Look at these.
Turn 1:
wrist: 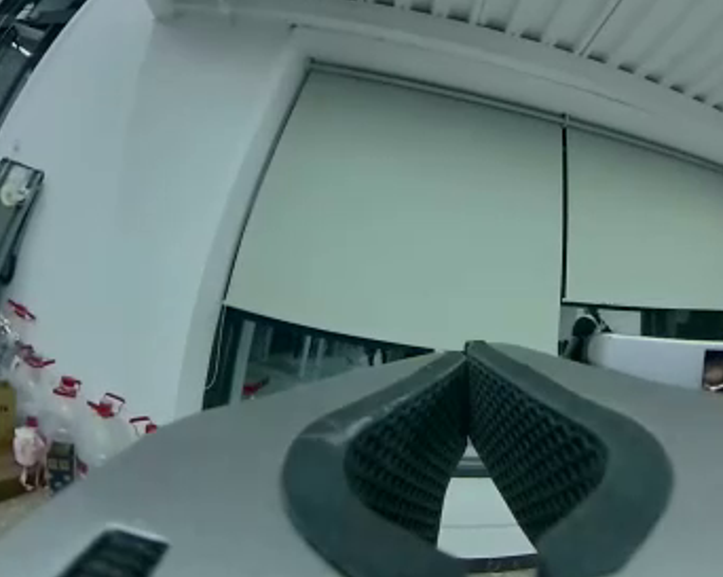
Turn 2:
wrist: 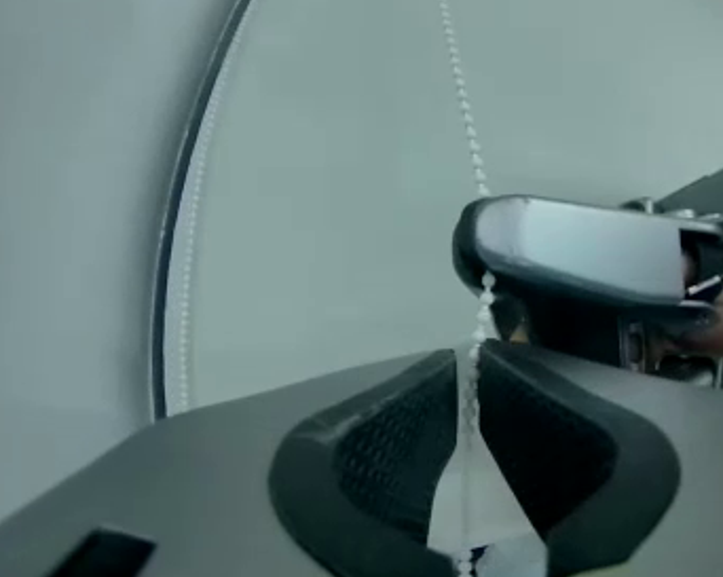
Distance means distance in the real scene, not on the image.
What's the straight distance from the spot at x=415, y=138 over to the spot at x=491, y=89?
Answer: It comes to 0.09 m.
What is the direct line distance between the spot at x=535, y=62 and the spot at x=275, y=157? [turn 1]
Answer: I get 1.50 m.
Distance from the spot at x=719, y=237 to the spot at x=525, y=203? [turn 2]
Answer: It's about 0.08 m.
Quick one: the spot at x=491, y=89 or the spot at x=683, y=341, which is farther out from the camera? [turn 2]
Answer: The spot at x=491, y=89 is further away.
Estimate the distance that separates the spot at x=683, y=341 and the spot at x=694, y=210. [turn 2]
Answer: Somewhere around 0.07 m.
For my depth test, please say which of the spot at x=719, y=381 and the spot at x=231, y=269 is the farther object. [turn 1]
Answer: It would be the spot at x=231, y=269.
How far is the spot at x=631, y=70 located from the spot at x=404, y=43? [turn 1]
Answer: 1.40 m or so.
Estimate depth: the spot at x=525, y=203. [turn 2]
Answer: 0.08 m, roughly.
